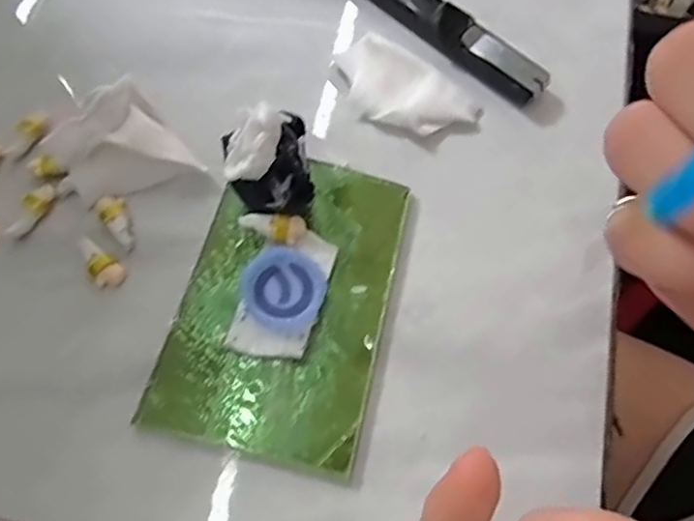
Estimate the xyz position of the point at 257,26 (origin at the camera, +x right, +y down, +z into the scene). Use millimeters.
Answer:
(-36, -94, 251)

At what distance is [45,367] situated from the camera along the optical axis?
0.203 meters

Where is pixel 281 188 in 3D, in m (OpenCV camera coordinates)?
(-0.022, -0.024, 0.203)

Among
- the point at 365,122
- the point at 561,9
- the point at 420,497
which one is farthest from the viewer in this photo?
the point at 561,9

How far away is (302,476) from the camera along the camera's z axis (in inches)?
7.41

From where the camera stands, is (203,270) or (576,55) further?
(576,55)

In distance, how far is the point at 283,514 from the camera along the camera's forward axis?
7.27 inches

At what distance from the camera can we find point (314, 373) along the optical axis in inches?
7.79

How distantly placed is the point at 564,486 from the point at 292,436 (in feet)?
0.279

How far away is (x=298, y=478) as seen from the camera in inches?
7.42

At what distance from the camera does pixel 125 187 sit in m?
0.221

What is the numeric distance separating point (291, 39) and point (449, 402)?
151 mm

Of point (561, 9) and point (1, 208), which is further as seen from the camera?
point (561, 9)

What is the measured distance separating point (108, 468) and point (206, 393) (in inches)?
1.48

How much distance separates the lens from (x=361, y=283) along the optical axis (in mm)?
208

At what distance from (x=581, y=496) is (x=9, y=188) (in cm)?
21.7

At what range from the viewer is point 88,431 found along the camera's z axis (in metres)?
0.196

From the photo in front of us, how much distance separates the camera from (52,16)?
247mm

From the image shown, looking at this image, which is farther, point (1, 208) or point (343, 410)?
point (1, 208)

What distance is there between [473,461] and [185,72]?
184 millimetres

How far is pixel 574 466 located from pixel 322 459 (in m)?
0.078

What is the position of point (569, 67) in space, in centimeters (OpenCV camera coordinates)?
(8.9, -7.7, 24.8)

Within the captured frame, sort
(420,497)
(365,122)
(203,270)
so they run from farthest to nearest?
(365,122), (203,270), (420,497)
